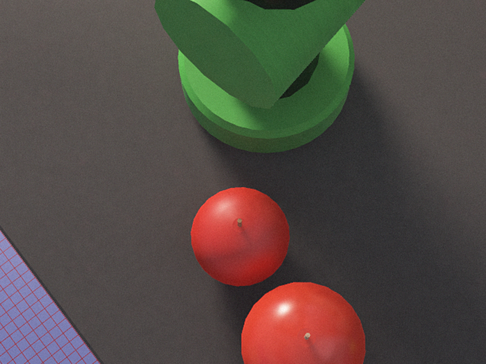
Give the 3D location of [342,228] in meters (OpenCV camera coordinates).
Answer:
(0.065, 0.031, 0.532)

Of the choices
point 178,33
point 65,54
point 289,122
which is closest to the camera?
point 178,33

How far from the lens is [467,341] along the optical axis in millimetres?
509

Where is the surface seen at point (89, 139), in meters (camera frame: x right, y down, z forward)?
(-0.104, -0.029, 0.553)

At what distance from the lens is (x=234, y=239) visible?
18.66 inches

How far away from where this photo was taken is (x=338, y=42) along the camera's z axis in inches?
21.06

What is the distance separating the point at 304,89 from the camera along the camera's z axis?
525 mm

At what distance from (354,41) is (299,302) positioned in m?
0.21

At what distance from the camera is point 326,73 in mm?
528

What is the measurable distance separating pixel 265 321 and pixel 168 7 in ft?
0.60

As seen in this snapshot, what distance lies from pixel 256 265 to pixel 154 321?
0.08m

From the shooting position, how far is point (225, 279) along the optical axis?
487 millimetres

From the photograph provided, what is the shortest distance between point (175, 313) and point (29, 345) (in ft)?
3.22

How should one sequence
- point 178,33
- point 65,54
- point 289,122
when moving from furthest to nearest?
point 65,54 → point 289,122 → point 178,33

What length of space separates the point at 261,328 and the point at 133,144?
0.551 ft

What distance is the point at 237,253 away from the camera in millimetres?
474

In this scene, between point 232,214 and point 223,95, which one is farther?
point 223,95

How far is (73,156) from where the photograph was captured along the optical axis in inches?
21.62

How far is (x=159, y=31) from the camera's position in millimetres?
577

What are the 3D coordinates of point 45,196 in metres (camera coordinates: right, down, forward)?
(-0.131, 0.009, 0.541)

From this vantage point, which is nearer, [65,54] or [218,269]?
[218,269]

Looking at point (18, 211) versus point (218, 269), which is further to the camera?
point (18, 211)

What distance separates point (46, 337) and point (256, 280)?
102.0 cm
